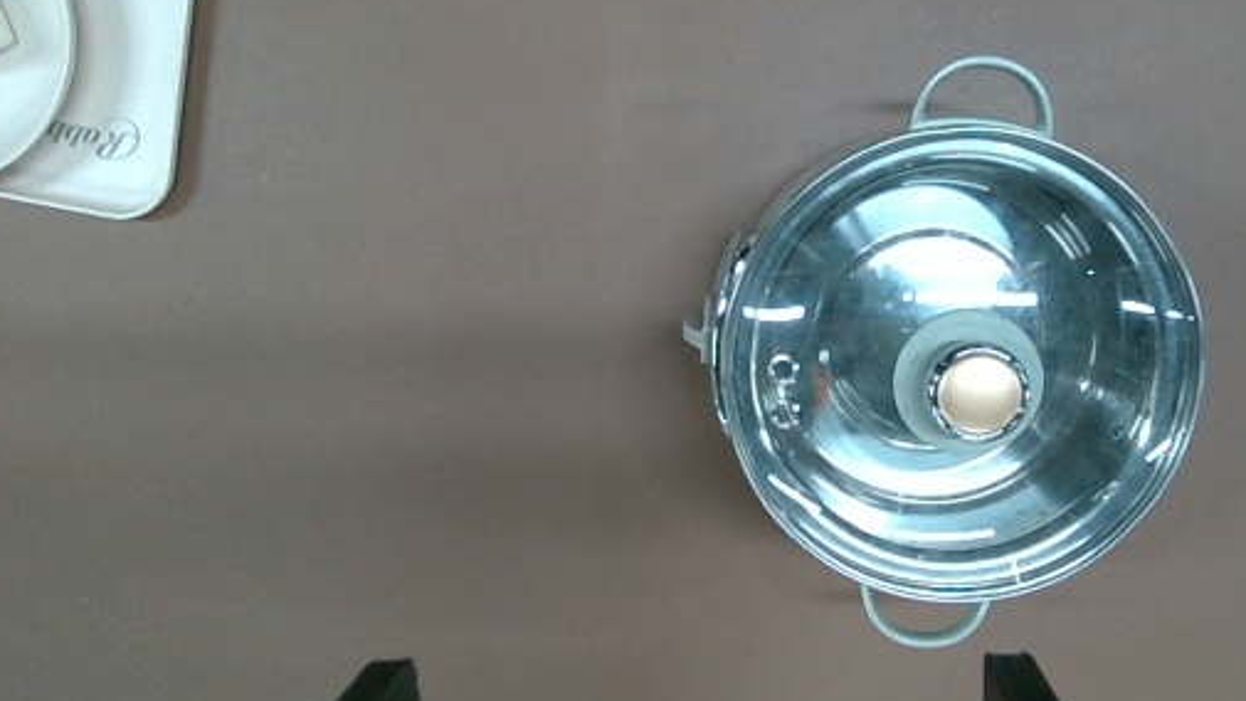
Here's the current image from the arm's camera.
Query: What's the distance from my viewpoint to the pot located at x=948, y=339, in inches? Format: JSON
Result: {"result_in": 17.6}
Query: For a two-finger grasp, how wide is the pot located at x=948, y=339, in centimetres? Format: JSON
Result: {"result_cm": 25.0}
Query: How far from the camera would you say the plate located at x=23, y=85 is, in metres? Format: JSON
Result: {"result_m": 0.598}
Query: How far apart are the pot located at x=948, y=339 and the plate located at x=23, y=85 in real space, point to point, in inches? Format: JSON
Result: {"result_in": 23.5}
